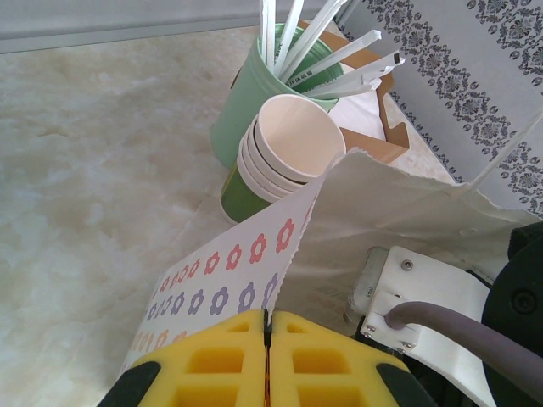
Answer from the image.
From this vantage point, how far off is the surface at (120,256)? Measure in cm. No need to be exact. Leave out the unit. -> 34
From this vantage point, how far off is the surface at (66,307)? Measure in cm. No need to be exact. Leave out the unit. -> 30
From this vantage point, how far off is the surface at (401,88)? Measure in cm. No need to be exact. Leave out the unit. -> 74
